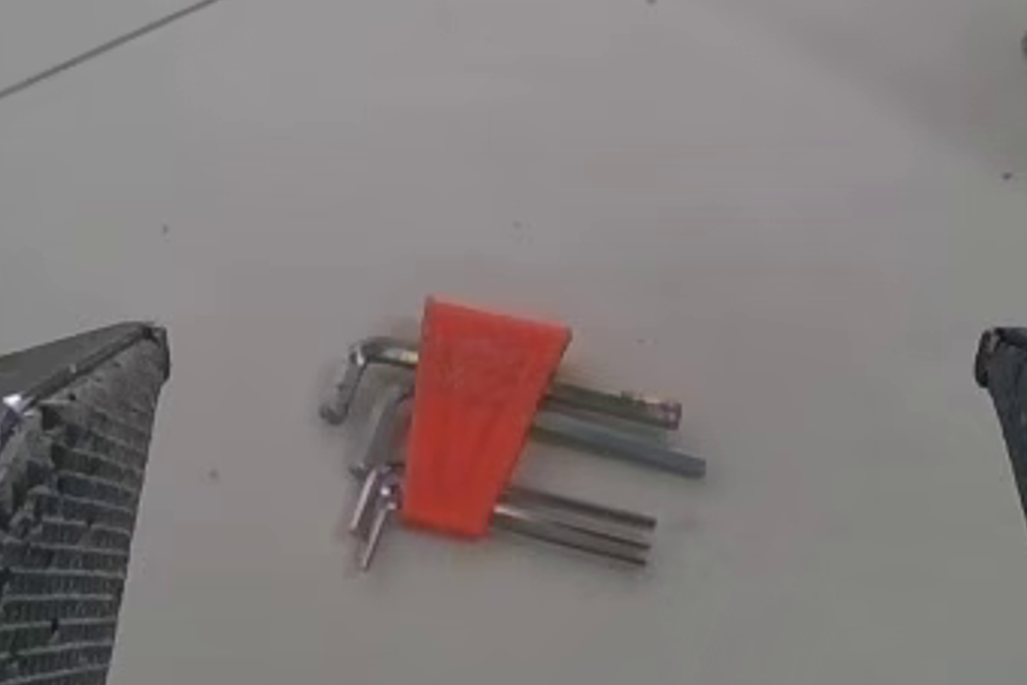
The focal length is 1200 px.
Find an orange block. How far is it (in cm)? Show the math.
Pixel: (486, 365)
Edges: (453, 535), (499, 316)
Size in the image = √((499 − 453)² + (535 − 316)²) = 224 px
Actual size ≈ 4.1 cm
Distance from the camera = focal length × actual size / size in the image = 1200 × 4.1 / 224 = 22.0 cm
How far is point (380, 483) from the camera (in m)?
0.208
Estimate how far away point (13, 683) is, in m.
0.070
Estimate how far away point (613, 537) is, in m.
0.204
